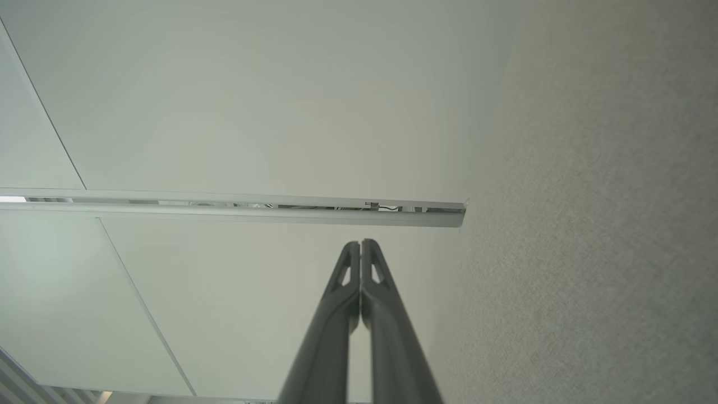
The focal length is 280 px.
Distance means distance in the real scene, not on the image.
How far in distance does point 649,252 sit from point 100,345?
1.346 meters

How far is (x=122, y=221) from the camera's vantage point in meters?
0.686

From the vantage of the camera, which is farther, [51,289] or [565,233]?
[51,289]

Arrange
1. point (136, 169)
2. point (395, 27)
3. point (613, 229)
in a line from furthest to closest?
point (136, 169)
point (395, 27)
point (613, 229)

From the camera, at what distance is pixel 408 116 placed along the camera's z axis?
592 millimetres

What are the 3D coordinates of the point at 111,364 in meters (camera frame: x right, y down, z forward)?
(-0.872, 0.579, 0.935)

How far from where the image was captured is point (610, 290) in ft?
0.490

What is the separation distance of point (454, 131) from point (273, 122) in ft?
1.287

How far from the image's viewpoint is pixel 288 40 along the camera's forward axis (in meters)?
0.522

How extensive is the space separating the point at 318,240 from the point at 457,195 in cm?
36.9

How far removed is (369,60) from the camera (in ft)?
1.764

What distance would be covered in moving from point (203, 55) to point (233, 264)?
50.9 cm

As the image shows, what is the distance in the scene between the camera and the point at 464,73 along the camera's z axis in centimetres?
54.5

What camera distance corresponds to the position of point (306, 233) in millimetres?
714

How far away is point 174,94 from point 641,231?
724mm

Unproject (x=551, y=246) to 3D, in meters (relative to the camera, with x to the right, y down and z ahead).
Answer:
(0.142, 0.034, 0.203)

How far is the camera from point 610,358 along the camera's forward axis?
0.144 meters

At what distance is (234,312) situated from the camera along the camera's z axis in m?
0.837

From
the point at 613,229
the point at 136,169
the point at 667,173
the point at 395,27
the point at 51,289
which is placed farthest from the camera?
the point at 51,289

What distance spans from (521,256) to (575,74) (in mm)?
148

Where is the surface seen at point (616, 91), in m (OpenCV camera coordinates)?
(0.151, -0.064, 0.157)

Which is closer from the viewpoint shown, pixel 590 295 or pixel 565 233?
pixel 590 295
